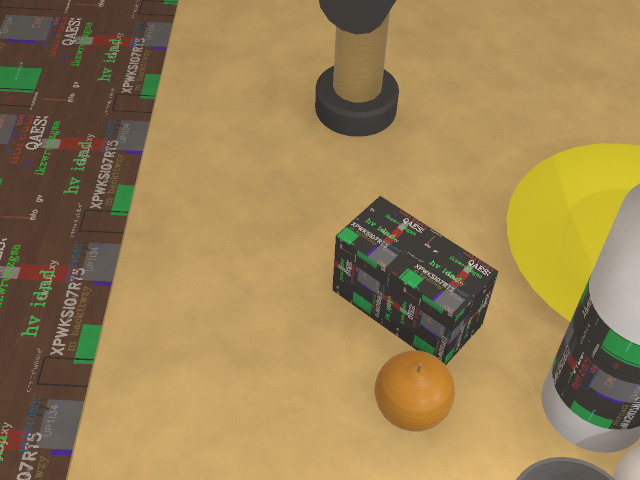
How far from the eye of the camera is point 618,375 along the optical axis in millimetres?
646

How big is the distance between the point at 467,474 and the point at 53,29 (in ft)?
6.256

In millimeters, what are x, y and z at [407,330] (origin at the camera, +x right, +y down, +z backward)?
(75, 78, -777)

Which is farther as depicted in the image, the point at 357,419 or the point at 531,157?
the point at 531,157

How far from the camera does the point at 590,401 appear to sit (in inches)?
26.95

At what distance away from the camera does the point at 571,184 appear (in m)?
0.903

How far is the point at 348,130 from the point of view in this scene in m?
0.940

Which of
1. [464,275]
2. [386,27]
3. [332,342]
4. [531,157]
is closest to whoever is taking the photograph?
[464,275]

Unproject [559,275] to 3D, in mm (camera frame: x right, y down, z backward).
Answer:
(219, 33, -830)

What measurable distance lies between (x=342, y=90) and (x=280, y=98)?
87mm

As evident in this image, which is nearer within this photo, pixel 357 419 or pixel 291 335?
pixel 357 419

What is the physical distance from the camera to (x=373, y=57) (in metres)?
0.891

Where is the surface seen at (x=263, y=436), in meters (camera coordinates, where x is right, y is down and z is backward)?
(-0.046, 0.159, -0.732)

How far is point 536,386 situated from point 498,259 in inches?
5.37

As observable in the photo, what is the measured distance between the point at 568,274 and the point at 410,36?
0.370 meters

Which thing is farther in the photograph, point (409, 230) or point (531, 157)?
point (531, 157)

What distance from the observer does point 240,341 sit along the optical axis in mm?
788

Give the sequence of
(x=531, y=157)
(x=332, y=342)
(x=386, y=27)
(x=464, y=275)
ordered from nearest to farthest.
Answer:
(x=464, y=275)
(x=332, y=342)
(x=386, y=27)
(x=531, y=157)

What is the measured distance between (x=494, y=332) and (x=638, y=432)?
147 mm

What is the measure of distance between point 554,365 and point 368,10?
0.356 meters

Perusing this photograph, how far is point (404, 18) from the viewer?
3.538 feet

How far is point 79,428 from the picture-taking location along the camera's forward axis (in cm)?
73.3

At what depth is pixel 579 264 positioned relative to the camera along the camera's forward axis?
847 millimetres
